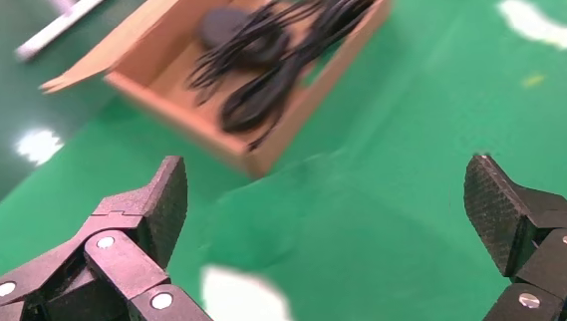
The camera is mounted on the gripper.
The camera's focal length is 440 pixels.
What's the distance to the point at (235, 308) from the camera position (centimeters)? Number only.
34.5

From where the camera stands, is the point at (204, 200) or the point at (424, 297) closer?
point at (424, 297)

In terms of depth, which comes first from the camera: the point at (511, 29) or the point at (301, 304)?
point at (301, 304)

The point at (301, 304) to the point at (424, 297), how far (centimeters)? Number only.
9.4

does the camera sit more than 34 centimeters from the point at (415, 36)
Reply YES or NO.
YES.

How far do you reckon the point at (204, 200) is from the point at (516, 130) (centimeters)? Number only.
28.5

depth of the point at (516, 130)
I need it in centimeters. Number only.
37.7

